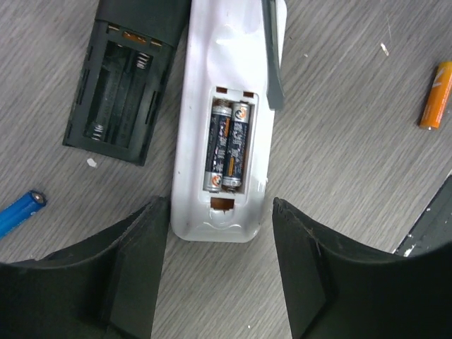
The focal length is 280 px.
Taking image rows numbered from the top, is the row of the blue battery at (x=19, y=211) minus the row of the orange battery at (x=438, y=97) negative or positive?
positive
As a shutter curtain closes across the frame starting from the right, which is hidden last, the blue battery at (x=19, y=211) or the orange battery at (x=438, y=97)?
the blue battery
Would it be wrong to say the gripper is to the left of the orange battery at (x=438, y=97) in the wrist camera image?
no
If a waterline drawn on the image rose steadily from its bottom edge, which of the orange battery at (x=438, y=97) or the blue battery at (x=19, y=211) would it reach first?
the blue battery
